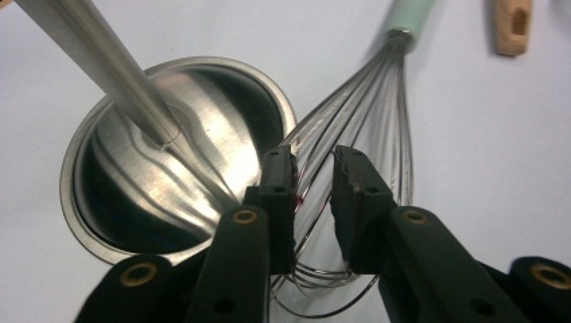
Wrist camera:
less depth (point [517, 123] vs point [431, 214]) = point [431, 214]
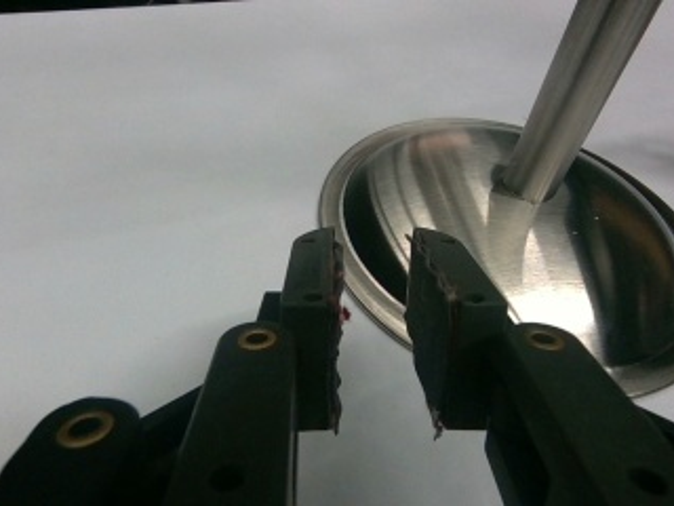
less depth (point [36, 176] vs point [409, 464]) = point [409, 464]
